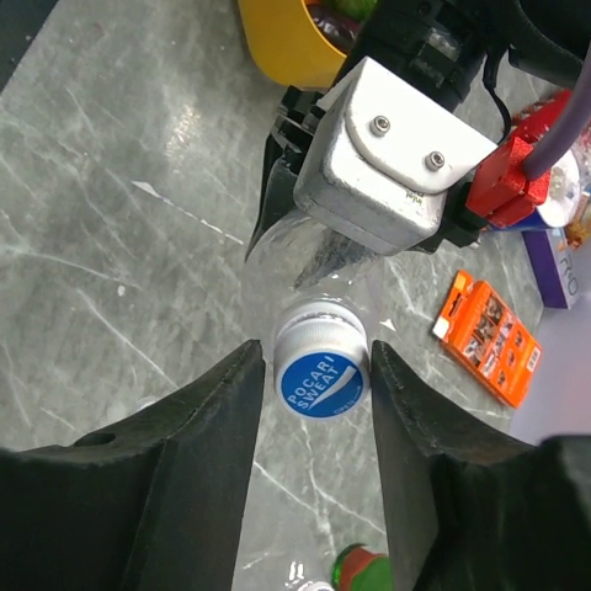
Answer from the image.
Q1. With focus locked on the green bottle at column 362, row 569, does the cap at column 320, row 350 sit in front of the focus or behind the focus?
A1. In front of the focus.

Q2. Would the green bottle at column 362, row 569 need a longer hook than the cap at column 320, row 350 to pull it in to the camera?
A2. Yes.

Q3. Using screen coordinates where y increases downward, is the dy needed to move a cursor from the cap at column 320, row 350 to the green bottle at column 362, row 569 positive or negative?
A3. Positive.

